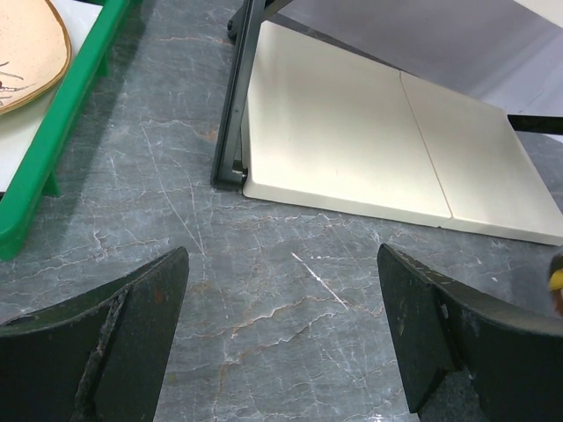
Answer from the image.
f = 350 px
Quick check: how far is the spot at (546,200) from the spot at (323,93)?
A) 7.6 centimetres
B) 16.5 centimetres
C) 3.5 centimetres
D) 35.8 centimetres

D)

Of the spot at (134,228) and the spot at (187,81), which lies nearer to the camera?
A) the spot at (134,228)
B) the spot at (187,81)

A)

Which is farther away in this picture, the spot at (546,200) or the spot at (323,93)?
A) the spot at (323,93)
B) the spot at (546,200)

B)

